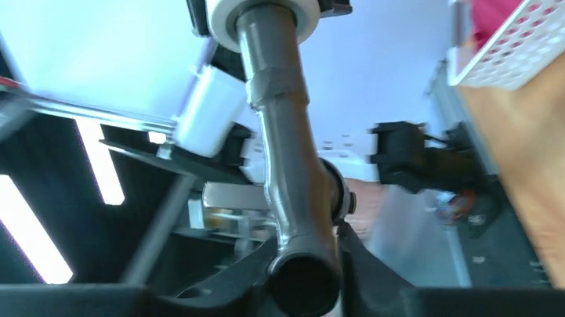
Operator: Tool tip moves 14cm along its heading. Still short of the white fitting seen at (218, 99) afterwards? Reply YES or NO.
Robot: YES
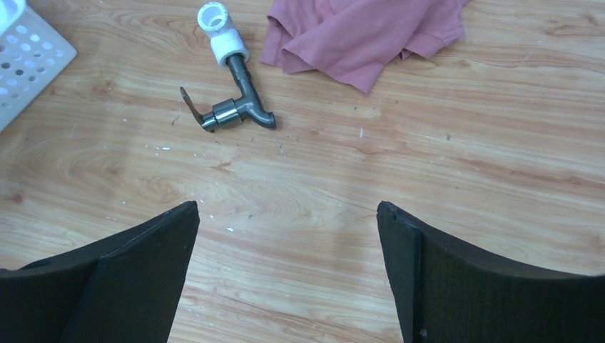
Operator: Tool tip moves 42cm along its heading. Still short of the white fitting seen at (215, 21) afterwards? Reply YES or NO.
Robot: NO
